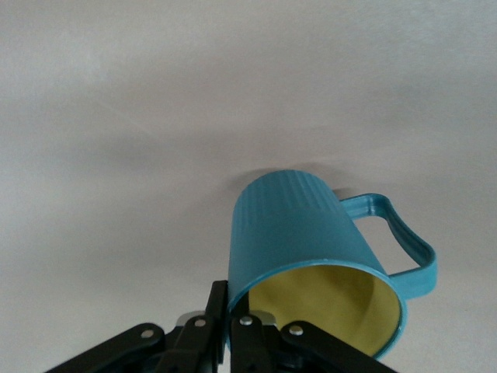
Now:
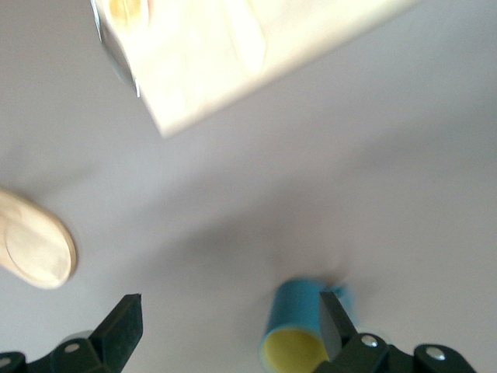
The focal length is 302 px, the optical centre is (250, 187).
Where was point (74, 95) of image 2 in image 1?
out of view
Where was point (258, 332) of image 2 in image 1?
[178, 266]
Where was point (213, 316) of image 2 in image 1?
[114, 224]
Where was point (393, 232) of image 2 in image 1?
[444, 164]
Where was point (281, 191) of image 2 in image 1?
[296, 33]
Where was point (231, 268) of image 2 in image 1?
[165, 151]
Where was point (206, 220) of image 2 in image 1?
[145, 49]
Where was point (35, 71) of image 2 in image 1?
out of view
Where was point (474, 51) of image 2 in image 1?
out of view
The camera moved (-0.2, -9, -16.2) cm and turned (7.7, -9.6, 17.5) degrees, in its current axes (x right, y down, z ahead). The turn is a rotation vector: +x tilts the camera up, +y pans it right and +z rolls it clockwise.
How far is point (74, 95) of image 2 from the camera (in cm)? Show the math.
Same point in image 1: out of view, so can't triangulate
Depth ≈ 38.7 cm
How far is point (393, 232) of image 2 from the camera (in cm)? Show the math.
Same point in image 1: (444, 164)
Lens distortion: small
Without the rotation = (444, 164) rotated by (-7.7, 9.6, -17.5) degrees = (508, 132)
Shift in x = 508 - 393 = 115 px
Pixels from centre = 508 - 250 = 258 px
Depth = (focal length × move right - pixels from centre × move ahead) / shift = (302 × (-0.2) - 258 × (-16.2)) / 115 = (-60.4 - (-4179.6)) / 115 = 4119.2 / 115 = 35.8 cm
